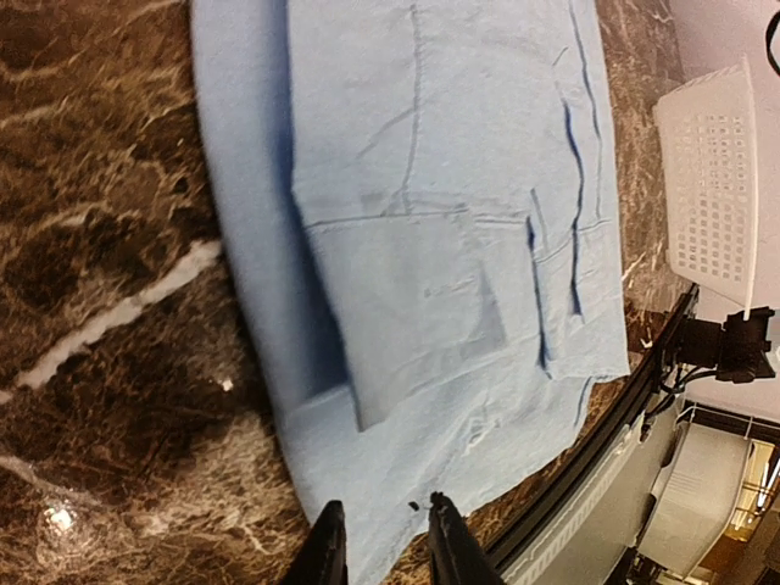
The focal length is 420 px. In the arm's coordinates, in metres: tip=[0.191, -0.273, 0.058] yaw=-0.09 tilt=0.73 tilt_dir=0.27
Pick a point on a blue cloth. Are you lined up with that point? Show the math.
Blue cloth: pixel (483, 411)
Going straight down, the gripper lands at: (302, 449)
Gap right in the image: about 0.089 m
Gap up in the image: about -0.015 m (as if seen from straight overhead; perspective puts the point's pixel above the landing spot)
Image right, in the arm's axes = (cos(yaw), sin(yaw)) = (cos(-0.09), sin(-0.09)) = (0.996, -0.090)
Image up, in the arm's axes = (-sin(yaw), cos(yaw)) = (0.090, 0.996)
Move = gap right * image right + gap up * image up = 0.089 * (0.996, -0.090) + (-0.015) * (0.090, 0.996) = (0.087, -0.023) m
Goal = tip + move = (0.191, -0.273) + (0.087, -0.023) = (0.278, -0.296) m
Length of the move = sqrt(0.087^2 + (-0.023)^2) = 0.090 m
Lined up (within 0.02 m)? 0.090 >= 0.02, so no
